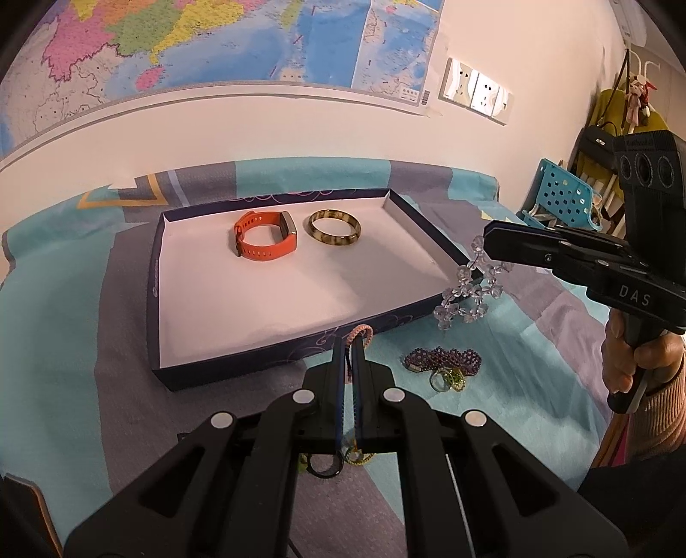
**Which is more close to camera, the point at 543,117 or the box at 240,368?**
I'd say the box at 240,368.

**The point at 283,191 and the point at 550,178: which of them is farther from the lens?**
The point at 550,178 is further.

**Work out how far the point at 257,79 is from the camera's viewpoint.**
About 251 mm.

